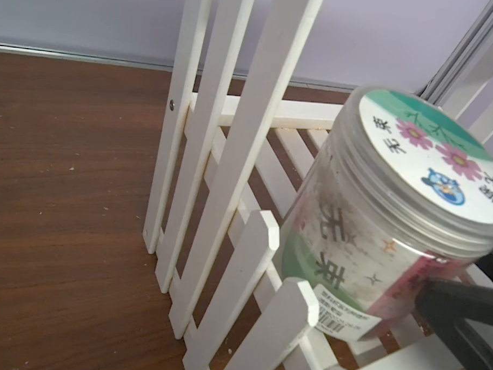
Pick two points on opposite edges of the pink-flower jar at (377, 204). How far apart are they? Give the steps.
Actual size ≈ 6.7 cm
Edges: (327, 138), (432, 277)
Apparent size = √((432 − 327)² + (277 − 138)²) = 174 px
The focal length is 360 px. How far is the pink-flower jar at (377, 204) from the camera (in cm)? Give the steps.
Depth = focal length × actual size ÷ apparent size = 360 × 6.7 ÷ 174 = 13.9 cm
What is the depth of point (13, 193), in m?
0.305
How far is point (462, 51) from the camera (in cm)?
74.9
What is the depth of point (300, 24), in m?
0.122
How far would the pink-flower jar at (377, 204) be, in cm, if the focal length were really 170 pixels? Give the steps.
Depth = focal length × actual size ÷ apparent size = 170 × 6.7 ÷ 174 = 6.5 cm
